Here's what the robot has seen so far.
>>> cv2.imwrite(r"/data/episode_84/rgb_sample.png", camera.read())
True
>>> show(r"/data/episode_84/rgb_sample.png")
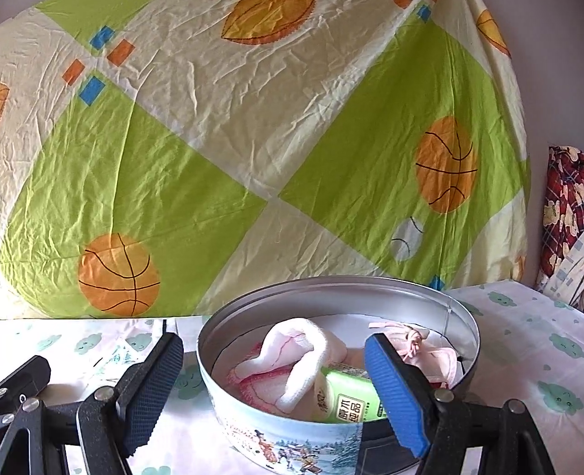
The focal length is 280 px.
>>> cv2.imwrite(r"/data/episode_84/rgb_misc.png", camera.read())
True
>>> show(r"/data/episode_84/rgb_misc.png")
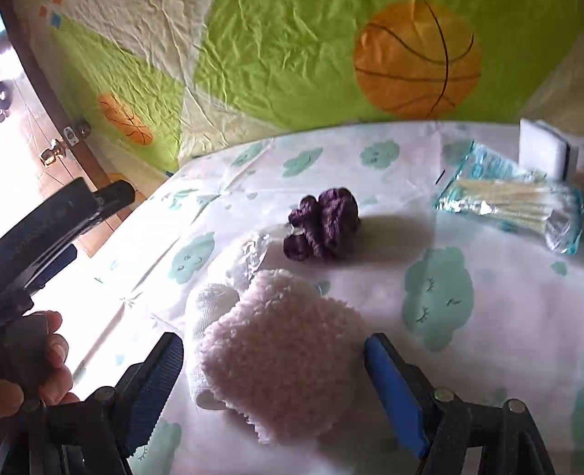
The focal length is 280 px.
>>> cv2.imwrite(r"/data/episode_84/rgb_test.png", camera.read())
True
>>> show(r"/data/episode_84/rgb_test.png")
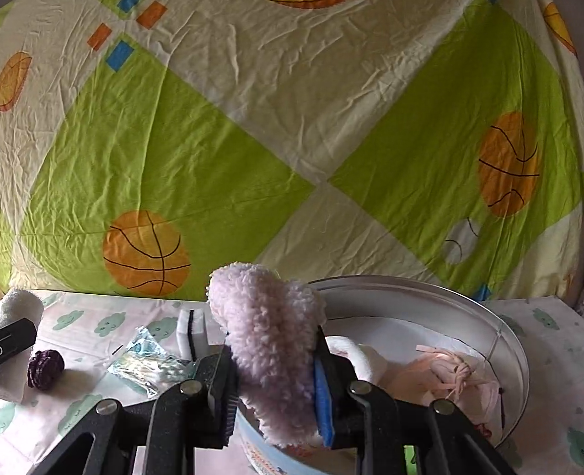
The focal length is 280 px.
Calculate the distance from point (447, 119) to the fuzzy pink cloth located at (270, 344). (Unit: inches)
14.6
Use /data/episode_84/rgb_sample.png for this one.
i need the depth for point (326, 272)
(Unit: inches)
17.1
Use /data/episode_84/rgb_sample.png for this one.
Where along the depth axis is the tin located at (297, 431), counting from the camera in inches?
5.1
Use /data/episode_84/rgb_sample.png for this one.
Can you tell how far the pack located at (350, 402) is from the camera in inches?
6.7
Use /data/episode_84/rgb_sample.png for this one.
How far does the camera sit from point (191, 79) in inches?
12.8
